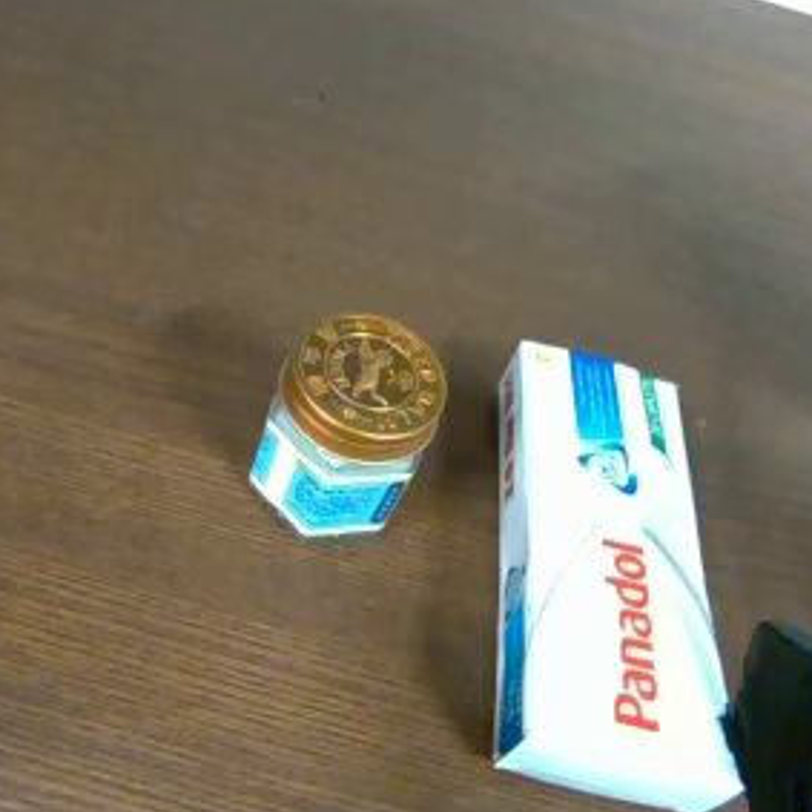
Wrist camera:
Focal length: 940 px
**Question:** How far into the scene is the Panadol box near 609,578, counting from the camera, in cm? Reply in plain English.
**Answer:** In camera coordinates, the Panadol box near 609,578 has a depth of 23.0 cm.

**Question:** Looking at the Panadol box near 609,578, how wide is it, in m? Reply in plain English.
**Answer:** The width of the Panadol box near 609,578 is 0.051 m.

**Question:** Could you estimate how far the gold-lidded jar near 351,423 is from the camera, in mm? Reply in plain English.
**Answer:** The gold-lidded jar near 351,423 appears at a camera distance of 217 mm.

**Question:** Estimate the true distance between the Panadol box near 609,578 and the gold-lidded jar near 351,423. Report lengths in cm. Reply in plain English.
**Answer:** distance from the Panadol box near 609,578 to the gold-lidded jar near 351,423 is roughly 7.7 cm

